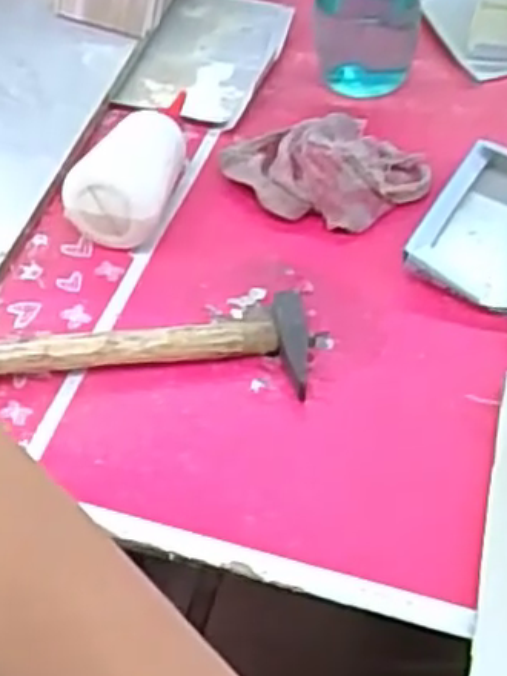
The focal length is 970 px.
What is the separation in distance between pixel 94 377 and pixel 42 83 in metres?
0.296

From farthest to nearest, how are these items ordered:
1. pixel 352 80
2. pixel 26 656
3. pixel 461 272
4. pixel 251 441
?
pixel 352 80
pixel 461 272
pixel 251 441
pixel 26 656

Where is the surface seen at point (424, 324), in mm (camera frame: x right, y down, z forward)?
(106, -7, 605)

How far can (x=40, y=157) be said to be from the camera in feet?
2.378

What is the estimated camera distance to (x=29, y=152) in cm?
72.8

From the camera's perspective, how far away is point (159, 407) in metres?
0.579

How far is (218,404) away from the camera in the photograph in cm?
57.7

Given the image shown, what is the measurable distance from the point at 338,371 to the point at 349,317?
1.77 inches

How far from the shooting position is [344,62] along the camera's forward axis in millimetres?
775

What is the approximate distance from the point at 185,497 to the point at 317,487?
0.242ft

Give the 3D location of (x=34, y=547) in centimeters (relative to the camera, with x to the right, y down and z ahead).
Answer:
(-6.6, 6.3, 28.7)

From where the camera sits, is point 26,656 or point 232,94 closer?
point 26,656

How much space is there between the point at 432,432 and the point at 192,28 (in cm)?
47.7

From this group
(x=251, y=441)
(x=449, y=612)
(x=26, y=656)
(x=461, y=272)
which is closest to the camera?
(x=26, y=656)

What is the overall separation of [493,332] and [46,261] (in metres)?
0.302

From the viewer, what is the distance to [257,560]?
50.4 cm

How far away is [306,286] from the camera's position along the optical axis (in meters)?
0.632

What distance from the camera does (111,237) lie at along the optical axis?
0.659 meters

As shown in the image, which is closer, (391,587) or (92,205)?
(391,587)

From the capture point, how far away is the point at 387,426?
0.551 metres

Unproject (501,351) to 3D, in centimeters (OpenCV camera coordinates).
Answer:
(14.6, 0.8, 57.6)

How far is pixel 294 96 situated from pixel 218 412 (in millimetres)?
321

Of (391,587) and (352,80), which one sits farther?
(352,80)
